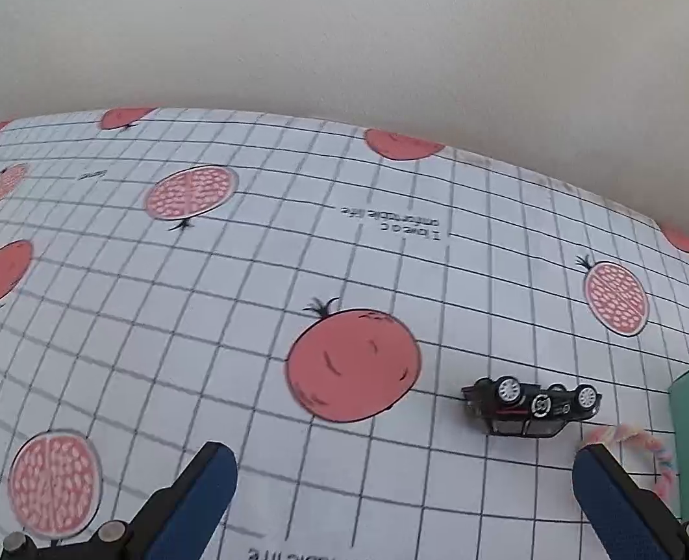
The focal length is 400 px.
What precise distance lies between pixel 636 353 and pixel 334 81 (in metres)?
0.369

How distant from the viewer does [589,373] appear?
0.668 feet

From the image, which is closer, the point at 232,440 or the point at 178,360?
the point at 232,440

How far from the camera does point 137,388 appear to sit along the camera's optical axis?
0.187 metres

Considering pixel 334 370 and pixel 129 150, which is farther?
pixel 129 150

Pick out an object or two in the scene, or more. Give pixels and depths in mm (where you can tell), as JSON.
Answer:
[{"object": "small black toy car", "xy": [534, 405], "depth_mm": 160}, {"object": "mint-green box", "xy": [687, 407], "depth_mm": 173}, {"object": "pastel braided ring", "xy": [639, 441]}]

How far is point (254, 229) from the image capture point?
0.846 ft

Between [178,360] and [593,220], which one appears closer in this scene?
[178,360]

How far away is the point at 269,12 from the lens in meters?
0.334

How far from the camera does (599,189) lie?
38.1 centimetres

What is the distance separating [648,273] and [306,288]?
0.898ft

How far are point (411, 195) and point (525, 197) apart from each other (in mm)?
98

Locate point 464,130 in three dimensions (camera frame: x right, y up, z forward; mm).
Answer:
(120, 159, 385)

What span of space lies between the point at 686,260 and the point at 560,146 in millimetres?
177

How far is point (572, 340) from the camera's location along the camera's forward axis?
21.8 cm

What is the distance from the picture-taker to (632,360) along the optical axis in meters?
0.210

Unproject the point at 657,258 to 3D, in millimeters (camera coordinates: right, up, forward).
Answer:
(274, 29, 275)

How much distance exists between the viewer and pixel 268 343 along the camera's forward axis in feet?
0.681
